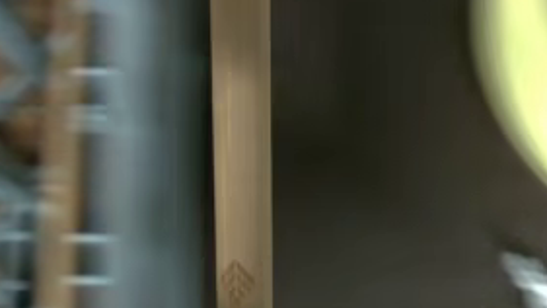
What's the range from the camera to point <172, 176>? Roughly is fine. about 21 centimeters
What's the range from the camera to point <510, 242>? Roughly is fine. about 25 centimeters
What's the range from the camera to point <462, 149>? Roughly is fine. about 26 centimeters
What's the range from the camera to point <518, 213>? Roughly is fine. about 25 centimeters
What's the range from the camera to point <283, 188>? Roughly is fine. about 25 centimeters
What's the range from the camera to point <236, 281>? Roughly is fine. about 8 centimeters
